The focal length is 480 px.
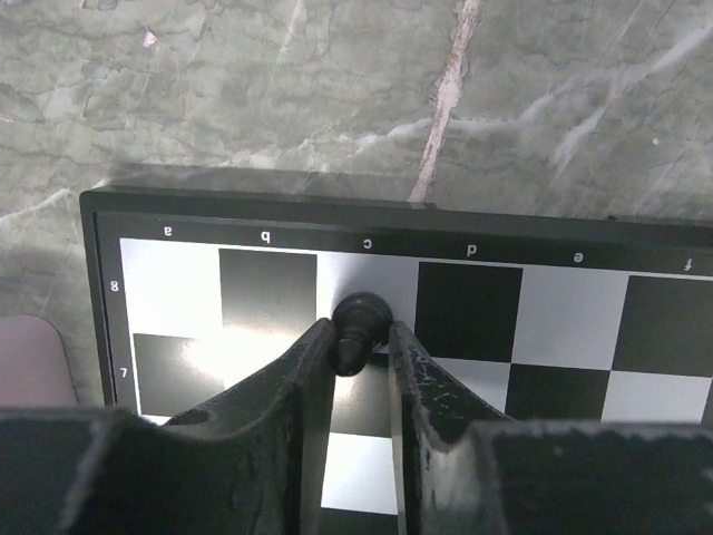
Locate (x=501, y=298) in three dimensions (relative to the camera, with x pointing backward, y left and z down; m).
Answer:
(-0.147, -0.045, 0.010)

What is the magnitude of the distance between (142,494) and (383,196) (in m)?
0.129

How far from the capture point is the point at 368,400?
0.533 ft

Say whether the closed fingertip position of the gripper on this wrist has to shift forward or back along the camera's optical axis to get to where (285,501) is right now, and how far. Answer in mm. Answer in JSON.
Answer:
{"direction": "back", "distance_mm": 65}

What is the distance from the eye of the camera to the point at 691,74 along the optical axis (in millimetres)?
139

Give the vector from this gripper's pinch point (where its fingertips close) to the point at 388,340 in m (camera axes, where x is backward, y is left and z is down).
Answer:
(-0.004, -0.008, 0.005)

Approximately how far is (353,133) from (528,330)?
0.084 meters

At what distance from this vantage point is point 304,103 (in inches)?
6.14

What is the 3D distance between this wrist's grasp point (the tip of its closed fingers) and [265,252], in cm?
3.8

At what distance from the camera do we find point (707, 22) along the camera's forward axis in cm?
13.5

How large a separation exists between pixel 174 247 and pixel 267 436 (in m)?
0.102

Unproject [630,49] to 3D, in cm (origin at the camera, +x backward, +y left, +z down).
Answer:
(-13.9, -8.2, -6.5)

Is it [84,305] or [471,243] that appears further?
[84,305]

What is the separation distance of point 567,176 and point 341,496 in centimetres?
13.6

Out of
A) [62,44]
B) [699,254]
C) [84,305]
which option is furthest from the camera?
[84,305]

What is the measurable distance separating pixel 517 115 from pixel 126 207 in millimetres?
127

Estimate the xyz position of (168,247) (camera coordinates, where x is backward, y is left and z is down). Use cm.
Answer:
(-15.7, 6.0, -0.6)

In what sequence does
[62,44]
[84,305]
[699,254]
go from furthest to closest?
[84,305]
[62,44]
[699,254]

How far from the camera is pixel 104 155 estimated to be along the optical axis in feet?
0.556

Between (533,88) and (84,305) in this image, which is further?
(84,305)

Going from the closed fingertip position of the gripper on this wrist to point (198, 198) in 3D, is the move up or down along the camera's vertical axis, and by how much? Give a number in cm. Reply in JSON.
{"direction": "up", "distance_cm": 4.0}

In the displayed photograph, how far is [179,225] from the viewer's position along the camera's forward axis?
155 millimetres

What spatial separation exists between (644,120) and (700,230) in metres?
0.037

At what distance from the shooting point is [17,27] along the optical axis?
162 mm

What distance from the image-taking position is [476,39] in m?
0.145

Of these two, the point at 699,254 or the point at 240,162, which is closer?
the point at 699,254

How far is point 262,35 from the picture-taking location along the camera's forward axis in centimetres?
15.3
